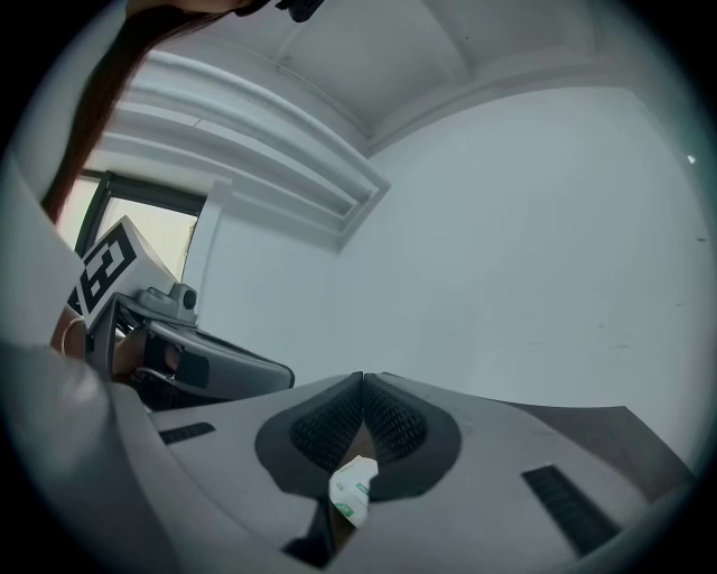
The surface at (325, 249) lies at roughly 1.480 m from the camera.
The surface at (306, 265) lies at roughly 1.345 m from the camera.
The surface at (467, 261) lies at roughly 0.762 m from the camera.
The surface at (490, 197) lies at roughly 0.703 m from the camera.
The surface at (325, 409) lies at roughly 0.066 m from the camera.
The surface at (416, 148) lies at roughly 1.103 m from the camera.
